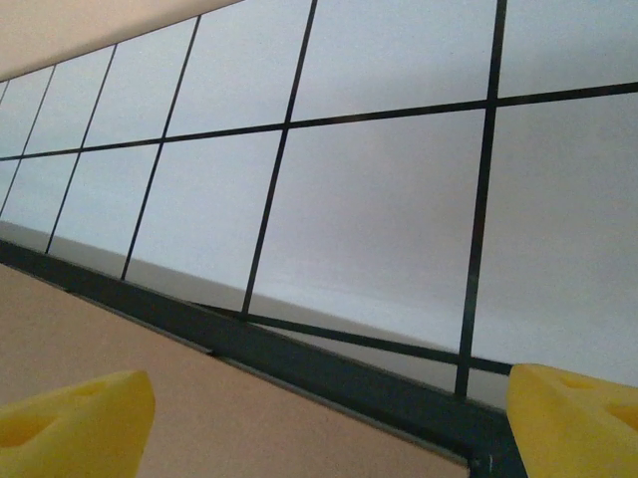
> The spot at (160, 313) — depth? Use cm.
about 19.5 cm
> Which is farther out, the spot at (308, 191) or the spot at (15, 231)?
the spot at (15, 231)
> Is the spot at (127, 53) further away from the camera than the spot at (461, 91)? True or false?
true
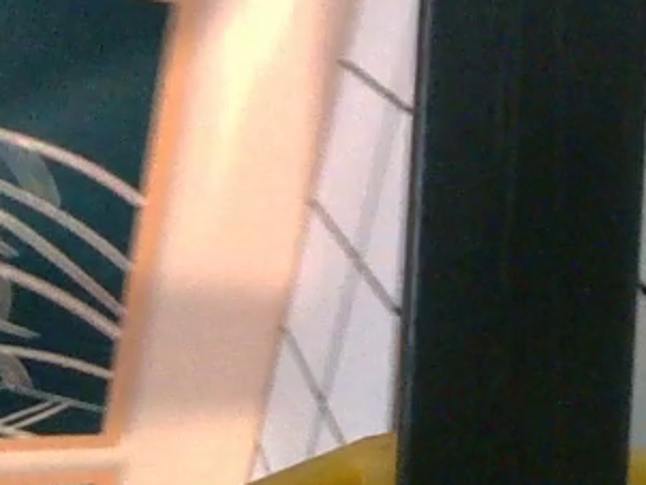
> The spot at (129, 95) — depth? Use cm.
about 54.0 cm
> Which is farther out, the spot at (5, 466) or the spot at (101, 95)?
the spot at (5, 466)
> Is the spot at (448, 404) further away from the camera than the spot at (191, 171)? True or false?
false
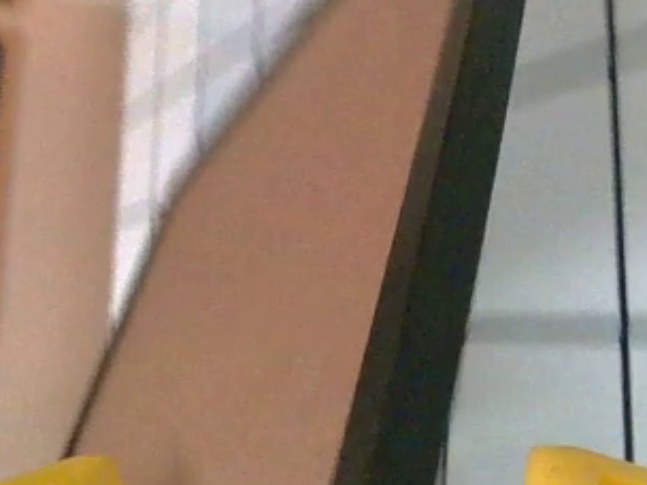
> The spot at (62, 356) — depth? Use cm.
about 84.9 cm
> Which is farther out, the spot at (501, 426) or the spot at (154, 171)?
the spot at (154, 171)
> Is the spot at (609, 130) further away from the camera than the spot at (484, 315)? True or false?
false
